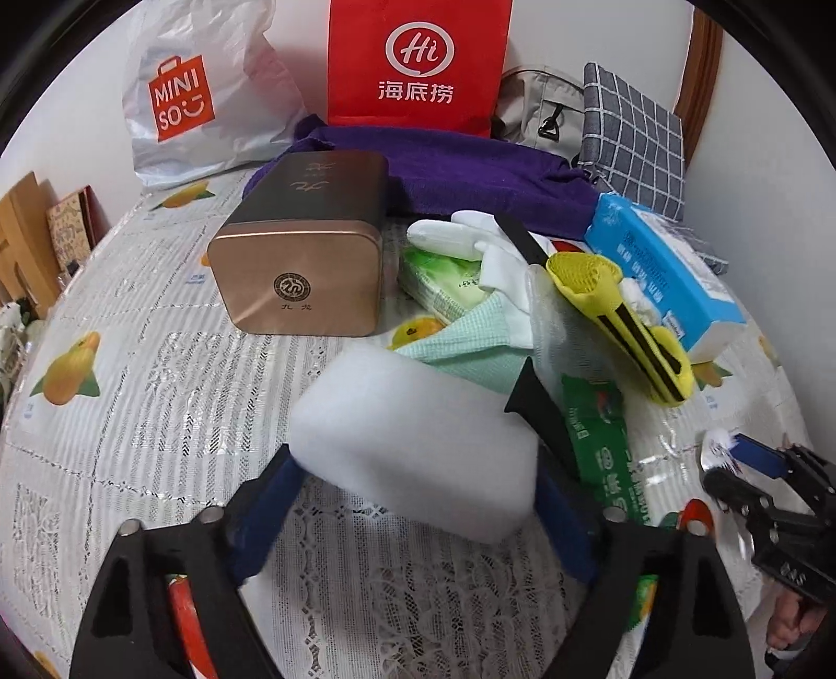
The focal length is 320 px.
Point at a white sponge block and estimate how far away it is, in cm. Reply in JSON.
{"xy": [410, 437], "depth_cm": 9.2}
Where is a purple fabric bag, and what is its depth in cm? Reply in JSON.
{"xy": [491, 171], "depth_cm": 34.0}
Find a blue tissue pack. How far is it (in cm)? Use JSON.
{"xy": [674, 272], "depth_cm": 16.5}
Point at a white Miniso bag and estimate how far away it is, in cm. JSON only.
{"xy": [248, 114], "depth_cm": 24.2}
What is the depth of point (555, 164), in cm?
33.4
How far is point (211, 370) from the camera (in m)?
0.14
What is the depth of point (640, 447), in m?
0.14
